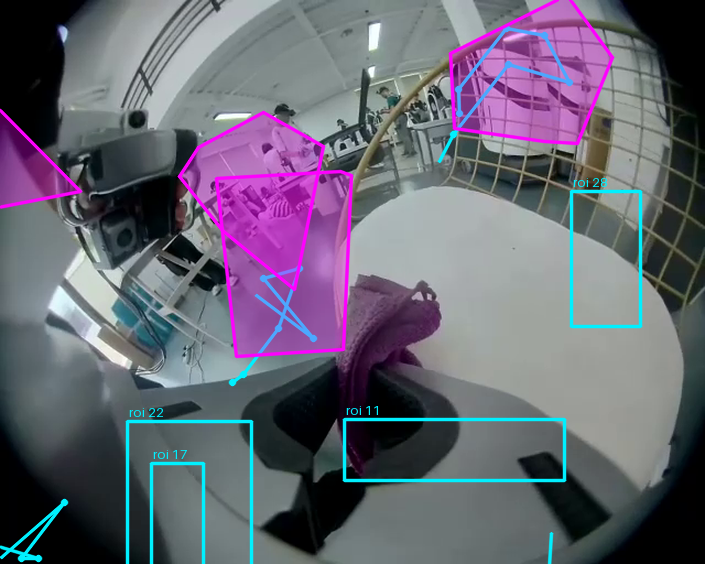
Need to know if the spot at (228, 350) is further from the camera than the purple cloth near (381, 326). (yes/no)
Yes
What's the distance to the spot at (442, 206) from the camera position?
Approx. 22.1 cm
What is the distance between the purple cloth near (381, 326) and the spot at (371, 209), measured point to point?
Approx. 144.2 cm
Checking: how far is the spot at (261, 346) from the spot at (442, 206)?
Approx. 102.0 cm
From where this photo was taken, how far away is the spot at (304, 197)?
Approx. 206.4 cm
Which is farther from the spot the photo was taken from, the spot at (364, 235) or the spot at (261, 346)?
The spot at (261, 346)
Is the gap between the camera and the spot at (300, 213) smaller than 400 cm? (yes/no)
Yes
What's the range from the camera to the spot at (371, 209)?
Approx. 139.1 cm
